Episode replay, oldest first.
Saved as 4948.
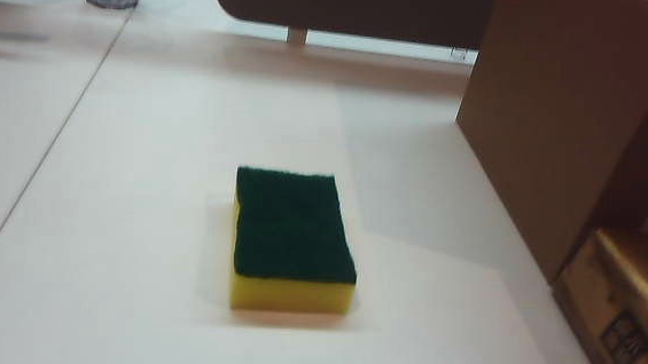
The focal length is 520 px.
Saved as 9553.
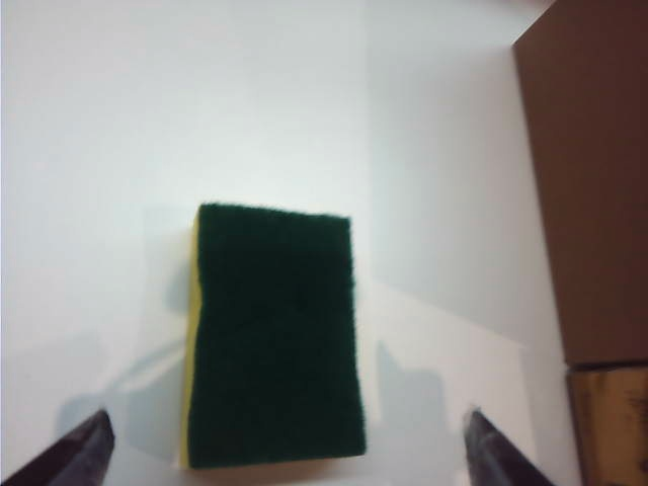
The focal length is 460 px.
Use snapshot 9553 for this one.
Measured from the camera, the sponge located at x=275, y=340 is 18.6 cm away.
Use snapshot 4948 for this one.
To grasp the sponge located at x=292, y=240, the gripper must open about 6.8 cm.
